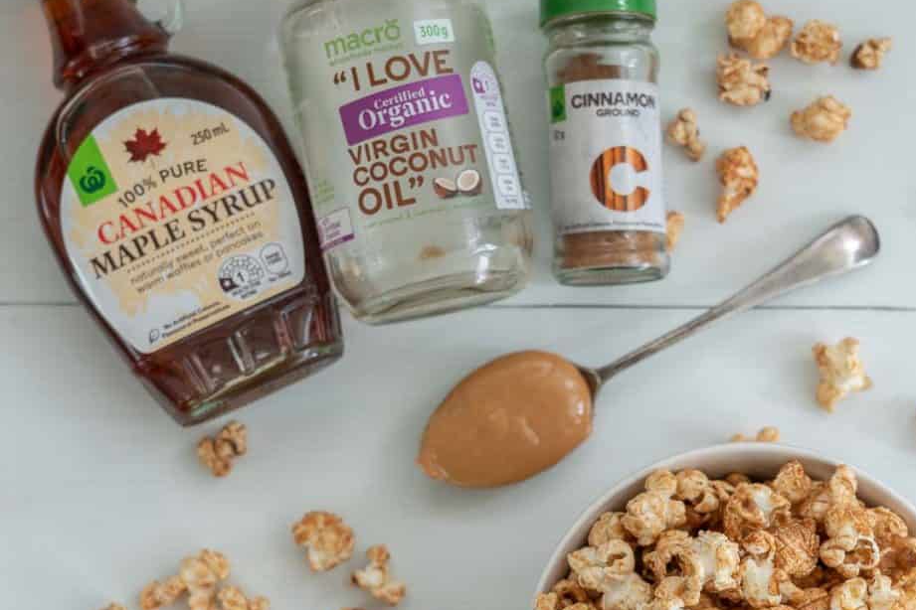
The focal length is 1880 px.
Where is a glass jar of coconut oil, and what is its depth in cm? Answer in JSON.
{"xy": [401, 114], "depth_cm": 58.1}
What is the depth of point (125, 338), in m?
0.611
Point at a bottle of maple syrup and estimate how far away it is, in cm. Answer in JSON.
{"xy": [170, 192], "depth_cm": 60.3}
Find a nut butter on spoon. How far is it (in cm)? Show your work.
Position in the image: (564, 393)
Opposite edges: (422, 467), (874, 230)
Apparent size = sqrt((874 - 422)**2 + (467 - 230)**2) = 510 px
Actual size ~ 16.8 cm
Depth = focal length * actual size / apparent size = 1880 * 16.8 / 510 = 61.9 cm
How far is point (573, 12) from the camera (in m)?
0.597
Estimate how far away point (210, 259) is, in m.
0.606
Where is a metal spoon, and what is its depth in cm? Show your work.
Position in the image: (770, 286)
Opposite edges: (587, 381), (876, 228)
Apparent size = sqrt((876 - 587)**2 + (381 - 228)**2) = 327 px
Actual size ~ 10.9 cm
Depth = focal length * actual size / apparent size = 1880 * 10.9 / 327 = 62.7 cm
